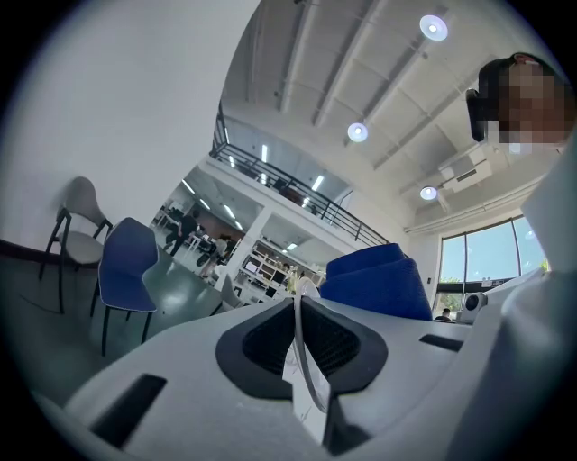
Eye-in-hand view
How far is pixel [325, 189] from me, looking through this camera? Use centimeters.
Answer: It's about 653.4cm away.
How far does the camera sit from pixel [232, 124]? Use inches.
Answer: It's 202.0in away.
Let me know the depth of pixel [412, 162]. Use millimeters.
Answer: Somewhere near 3548mm.
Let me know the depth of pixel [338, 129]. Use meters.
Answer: Pixel [338, 129] sits about 4.293m away.
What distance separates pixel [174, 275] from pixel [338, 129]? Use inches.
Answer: They're about 256.9in apart.
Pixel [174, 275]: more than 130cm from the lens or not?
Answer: Yes.
